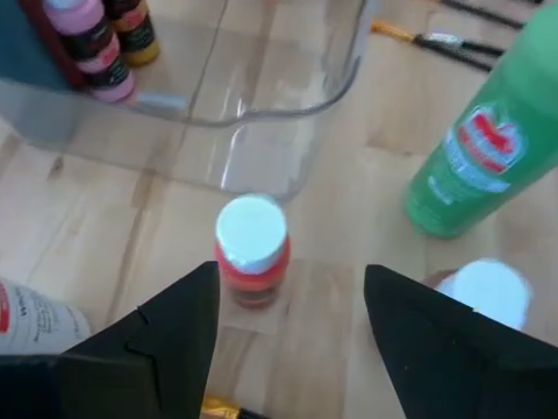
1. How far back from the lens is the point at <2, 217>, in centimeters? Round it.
24 centimeters
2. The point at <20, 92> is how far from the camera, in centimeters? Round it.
19 centimeters
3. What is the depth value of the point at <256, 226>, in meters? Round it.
0.14 meters
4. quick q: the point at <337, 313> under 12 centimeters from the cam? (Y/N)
N
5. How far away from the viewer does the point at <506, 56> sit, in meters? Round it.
0.15 meters
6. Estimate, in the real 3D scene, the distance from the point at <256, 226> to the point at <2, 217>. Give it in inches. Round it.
8 inches
